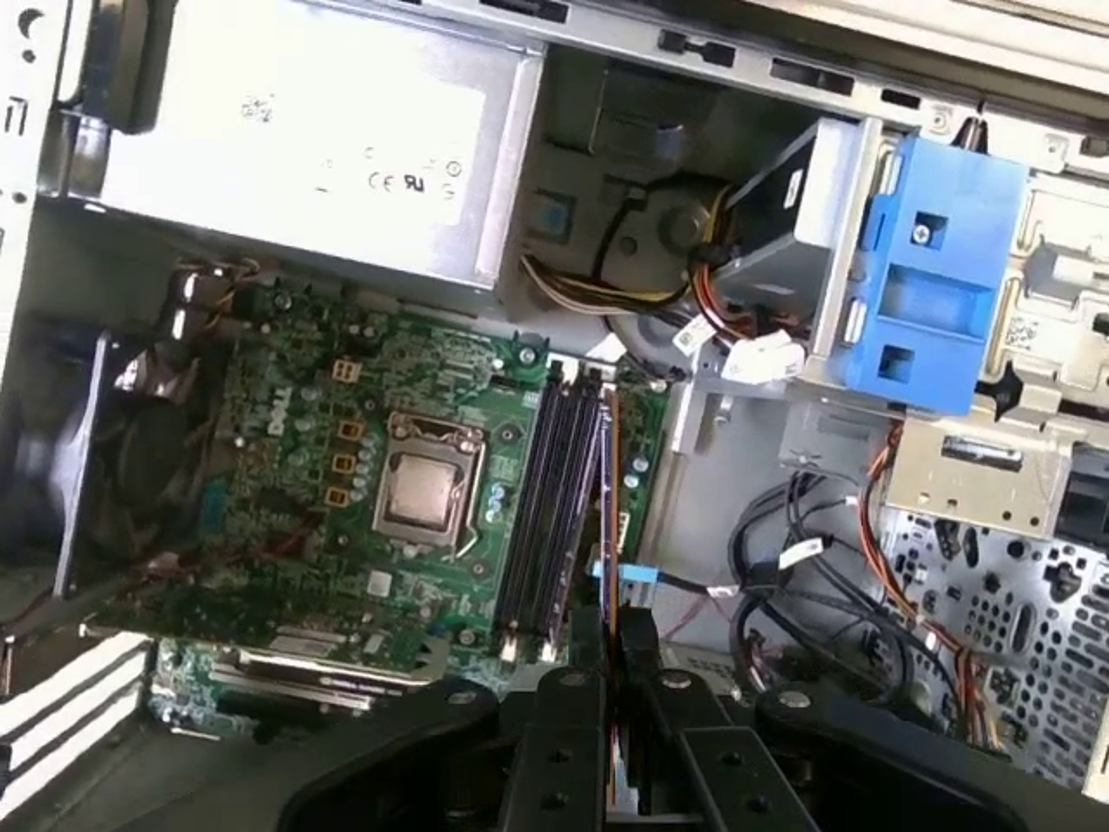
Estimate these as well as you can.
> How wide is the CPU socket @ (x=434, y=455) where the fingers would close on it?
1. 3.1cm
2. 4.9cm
2
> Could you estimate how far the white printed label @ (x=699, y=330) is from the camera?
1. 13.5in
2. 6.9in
1
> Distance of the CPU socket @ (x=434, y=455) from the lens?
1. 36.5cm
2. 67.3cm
1
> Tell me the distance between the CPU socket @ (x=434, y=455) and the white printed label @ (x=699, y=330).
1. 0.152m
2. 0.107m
1
